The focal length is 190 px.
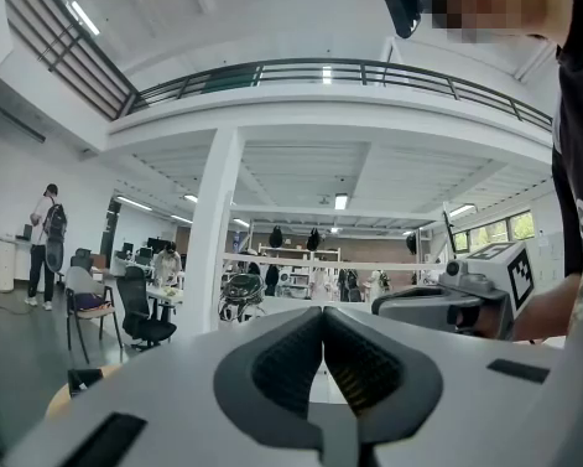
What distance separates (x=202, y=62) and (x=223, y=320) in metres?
5.88

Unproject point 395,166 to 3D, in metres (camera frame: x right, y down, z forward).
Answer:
(1.521, -0.981, 2.377)

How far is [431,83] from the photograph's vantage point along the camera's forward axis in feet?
5.41

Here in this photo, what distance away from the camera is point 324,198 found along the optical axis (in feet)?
12.54

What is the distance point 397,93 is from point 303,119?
0.99m

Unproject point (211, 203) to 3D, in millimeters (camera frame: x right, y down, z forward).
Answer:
(-703, -248, 1581)

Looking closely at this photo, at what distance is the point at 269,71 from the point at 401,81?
179.6 cm

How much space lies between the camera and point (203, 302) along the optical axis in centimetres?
146.6

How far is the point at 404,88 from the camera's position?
1720 mm

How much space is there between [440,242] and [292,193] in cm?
522.9

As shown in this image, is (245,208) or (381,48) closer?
(245,208)

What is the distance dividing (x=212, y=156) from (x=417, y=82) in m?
2.78

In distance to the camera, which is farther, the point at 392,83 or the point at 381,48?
the point at 381,48

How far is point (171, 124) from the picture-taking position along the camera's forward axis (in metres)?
1.87

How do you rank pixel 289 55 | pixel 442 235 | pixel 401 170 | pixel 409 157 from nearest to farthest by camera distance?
pixel 409 157, pixel 401 170, pixel 289 55, pixel 442 235

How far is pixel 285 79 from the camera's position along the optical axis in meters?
1.95

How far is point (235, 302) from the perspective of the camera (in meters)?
1.54

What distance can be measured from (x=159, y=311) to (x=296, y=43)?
238.97 inches

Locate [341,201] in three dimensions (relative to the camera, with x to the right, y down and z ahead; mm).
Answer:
(864, -563, 3161)

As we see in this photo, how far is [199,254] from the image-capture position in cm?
152.5

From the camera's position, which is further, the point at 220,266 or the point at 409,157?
the point at 409,157

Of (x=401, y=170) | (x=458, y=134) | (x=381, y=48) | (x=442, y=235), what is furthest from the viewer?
(x=442, y=235)

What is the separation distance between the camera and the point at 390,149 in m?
2.01
